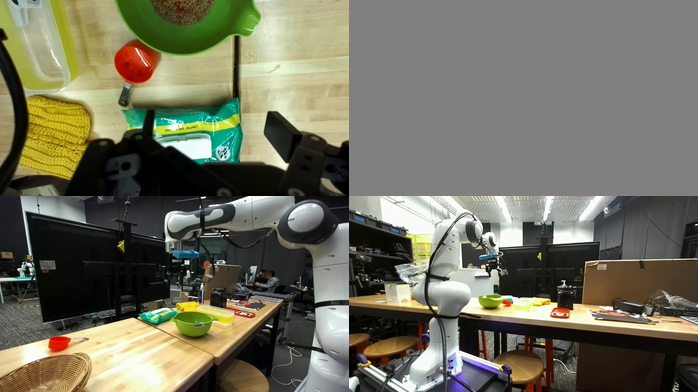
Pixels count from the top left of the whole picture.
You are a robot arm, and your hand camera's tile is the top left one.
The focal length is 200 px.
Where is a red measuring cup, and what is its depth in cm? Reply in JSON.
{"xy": [135, 64], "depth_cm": 38.2}
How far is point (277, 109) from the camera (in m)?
0.406
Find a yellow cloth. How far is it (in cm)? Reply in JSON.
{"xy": [57, 130], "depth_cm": 44.6}
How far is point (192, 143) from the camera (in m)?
0.390
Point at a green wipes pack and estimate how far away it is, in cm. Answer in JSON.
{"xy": [185, 122], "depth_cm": 38.0}
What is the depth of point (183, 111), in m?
0.391
